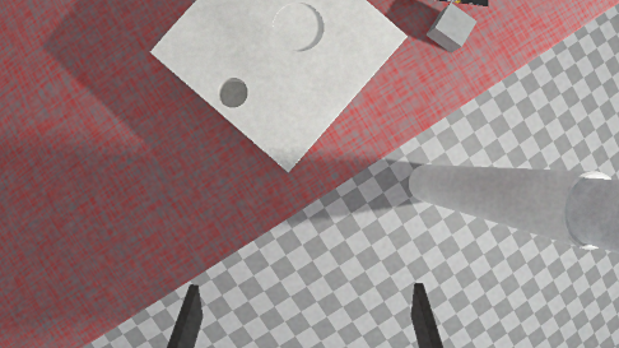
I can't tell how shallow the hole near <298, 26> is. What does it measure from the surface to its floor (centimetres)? 0.3
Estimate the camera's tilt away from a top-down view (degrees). 4
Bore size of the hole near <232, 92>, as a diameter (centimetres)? 2.8
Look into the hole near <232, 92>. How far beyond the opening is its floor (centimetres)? 2.4
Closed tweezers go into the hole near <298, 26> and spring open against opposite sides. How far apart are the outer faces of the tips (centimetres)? 4.7
